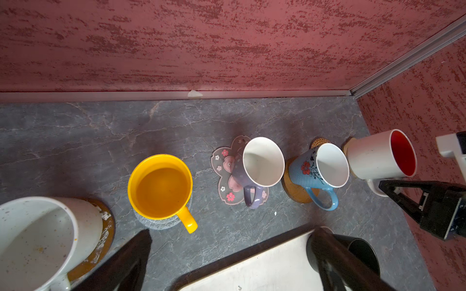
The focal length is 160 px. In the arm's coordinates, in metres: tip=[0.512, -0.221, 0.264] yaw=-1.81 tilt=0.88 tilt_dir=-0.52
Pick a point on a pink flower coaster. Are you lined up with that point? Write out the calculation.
Pink flower coaster: pixel (222, 161)
Where the gripper would land, going straight down: (196, 222)
Error right in the image ≈ 0.062 m
Error up in the image ≈ 0.112 m
Image right, in the arm's axes = (cos(yaw), sin(yaw)) = (cos(-1.81), sin(-1.81)) = (-0.237, -0.972)
Image up, in the arm's axes = (-sin(yaw), cos(yaw)) = (0.972, -0.237)
Move = error right × image right + error up × image up = 0.062 × (-0.237, -0.972) + 0.112 × (0.972, -0.237) = (0.094, -0.087) m
New position = tip + move = (0.512, -0.221) + (0.094, -0.087) = (0.606, -0.308) m
Distance to move = √(0.094² + (-0.087)²) = 0.128 m
Lined up (within 0.02 m)? 0.128 ≥ 0.02, so no
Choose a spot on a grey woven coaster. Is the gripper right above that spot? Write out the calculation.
Grey woven coaster: pixel (156, 224)
Where the gripper would land, going straight down: (196, 222)
Error right in the image ≈ -0.059 m
Error up in the image ≈ -0.007 m
Image right, in the arm's axes = (cos(yaw), sin(yaw)) = (cos(-1.81), sin(-1.81)) = (-0.237, -0.972)
Image up, in the arm's axes = (-sin(yaw), cos(yaw)) = (0.972, -0.237)
Move = error right × image right + error up × image up = -0.059 × (-0.237, -0.972) + (-0.007) × (0.972, -0.237) = (0.007, 0.059) m
New position = tip + move = (0.512, -0.221) + (0.007, 0.059) = (0.519, -0.162) m
Distance to move = √(0.007² + 0.059²) = 0.059 m
Lined up (within 0.02 m)? 0.059 ≥ 0.02, so no
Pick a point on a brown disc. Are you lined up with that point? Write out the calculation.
Brown disc: pixel (106, 232)
Where the gripper would land, going straight down: (196, 222)
Error right in the image ≈ -0.130 m
Error up in the image ≈ -0.014 m
Image right, in the arm's axes = (cos(yaw), sin(yaw)) = (cos(-1.81), sin(-1.81)) = (-0.237, -0.972)
Image up, in the arm's axes = (-sin(yaw), cos(yaw)) = (0.972, -0.237)
Move = error right × image right + error up × image up = -0.130 × (-0.237, -0.972) + (-0.014) × (0.972, -0.237) = (0.017, 0.130) m
New position = tip + move = (0.512, -0.221) + (0.017, 0.130) = (0.529, -0.091) m
Distance to move = √(0.017² + 0.130²) = 0.131 m
Lined up (within 0.02 m)? 0.131 ≥ 0.02, so no
